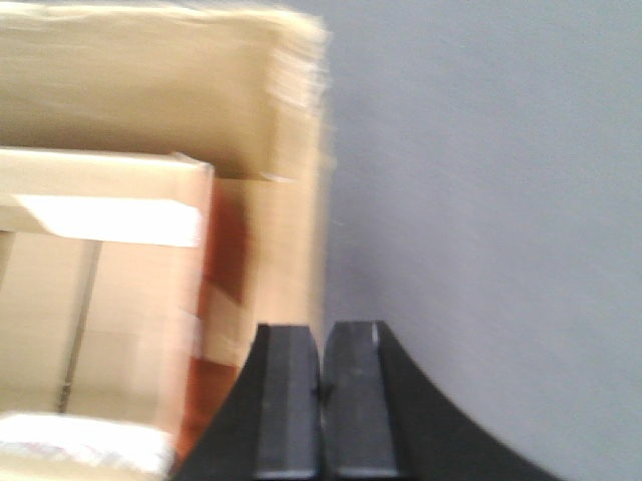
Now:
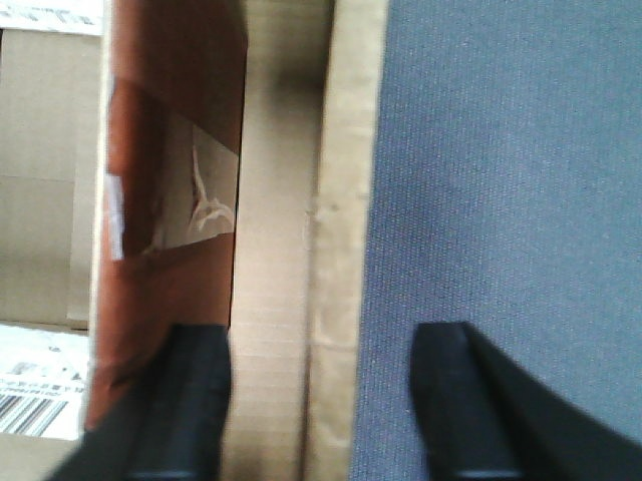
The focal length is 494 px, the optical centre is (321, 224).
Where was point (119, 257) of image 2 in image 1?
[195, 349]
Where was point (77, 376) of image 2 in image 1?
[143, 445]
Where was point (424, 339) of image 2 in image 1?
on the gripper
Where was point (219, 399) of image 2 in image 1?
on the gripper
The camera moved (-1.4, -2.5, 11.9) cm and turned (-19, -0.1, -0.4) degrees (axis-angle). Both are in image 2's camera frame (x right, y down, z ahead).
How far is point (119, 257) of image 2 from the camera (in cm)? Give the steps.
Match in image 1: (195, 349)
Lens distortion: small
Corrected for the turn = (195, 349) rotated by (19, 0.1, 0.4) degrees = (199, 182)
Shift in x = 199 - 119 = 80 px
Pixels from centre = 199 - 321 = -122 px
Depth = (focal length × move right - pixels from centre × move ahead) / shift = (494 × (-1.4) - (-122) × 11.9) / 80 = (-691.6 - (-1451.8)) / 80 = 760.2 / 80 = 9.5 cm
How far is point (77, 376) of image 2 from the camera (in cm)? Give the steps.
Match in image 1: (143, 445)
Lens distortion: small
Corrected for the turn = (143, 445) rotated by (19, 0.1, 0.4) degrees = (158, 267)
Shift in y = 267 - 376 = -109 px
Pixels from centre = 267 - 224 = 43 px
Depth = (focal length × move down - pixels from centre × move ahead) / shift = (494 × (-2.5) - 43 × 11.9) / (-109) = (-1235 - 511.7) / (-109) = -1746.7 / (-109) = 16.0 cm
